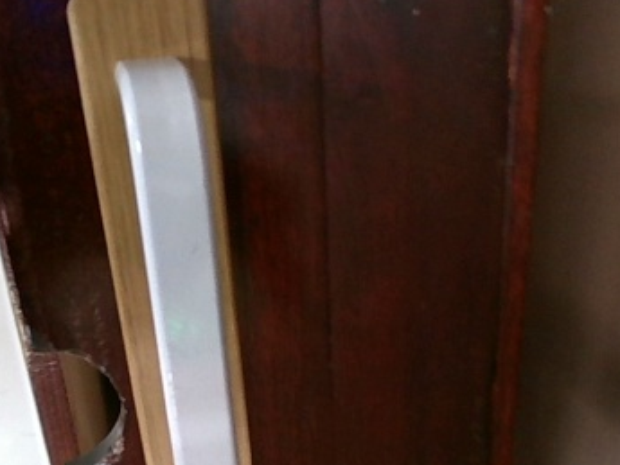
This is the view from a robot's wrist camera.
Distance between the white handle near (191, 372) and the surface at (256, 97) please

2.6 in

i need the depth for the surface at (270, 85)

6.5 in

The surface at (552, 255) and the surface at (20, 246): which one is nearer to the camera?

the surface at (20, 246)

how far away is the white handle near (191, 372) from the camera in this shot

6.1 in

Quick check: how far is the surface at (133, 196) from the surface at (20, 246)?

1.3 in

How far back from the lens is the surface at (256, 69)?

6.4 in

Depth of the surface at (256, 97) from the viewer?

6.5 in

